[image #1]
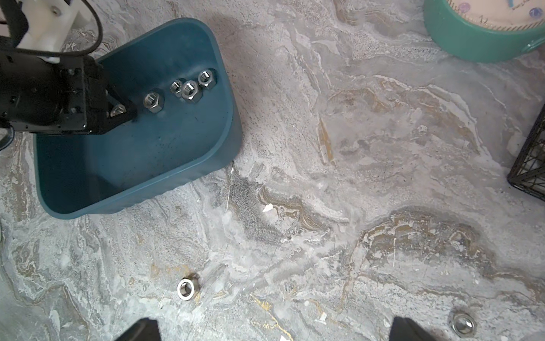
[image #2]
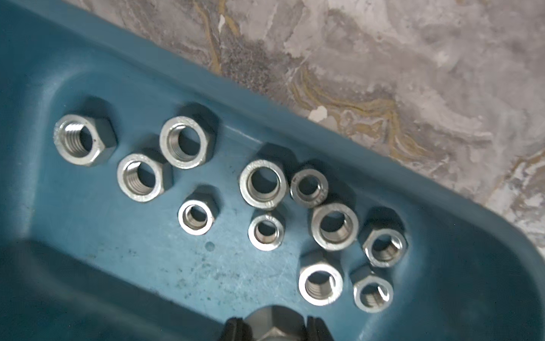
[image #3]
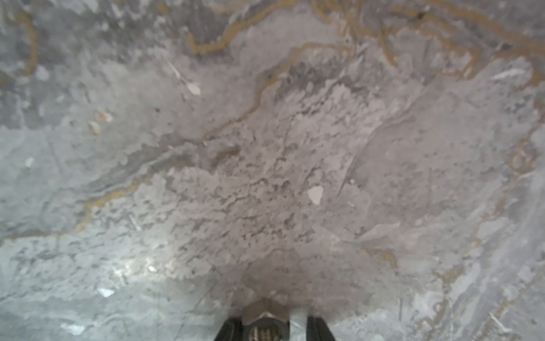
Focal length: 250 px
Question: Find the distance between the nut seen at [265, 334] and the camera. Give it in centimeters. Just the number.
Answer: 9

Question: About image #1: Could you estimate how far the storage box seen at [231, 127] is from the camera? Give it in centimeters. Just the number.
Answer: 26

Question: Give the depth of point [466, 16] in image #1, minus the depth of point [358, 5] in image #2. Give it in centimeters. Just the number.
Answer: 13

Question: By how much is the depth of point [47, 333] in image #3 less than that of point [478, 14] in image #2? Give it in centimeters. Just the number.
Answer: 3

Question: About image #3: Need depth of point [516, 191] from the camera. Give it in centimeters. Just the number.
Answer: 9

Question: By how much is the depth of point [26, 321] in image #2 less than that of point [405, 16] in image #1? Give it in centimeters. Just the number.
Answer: 18

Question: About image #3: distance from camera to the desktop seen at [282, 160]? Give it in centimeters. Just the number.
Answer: 8

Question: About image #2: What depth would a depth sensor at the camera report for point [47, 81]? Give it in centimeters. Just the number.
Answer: 13

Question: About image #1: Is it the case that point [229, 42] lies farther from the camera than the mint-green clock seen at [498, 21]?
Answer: Yep.

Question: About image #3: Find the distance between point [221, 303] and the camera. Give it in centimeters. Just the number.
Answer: 9

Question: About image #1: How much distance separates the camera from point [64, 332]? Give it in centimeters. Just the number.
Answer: 32

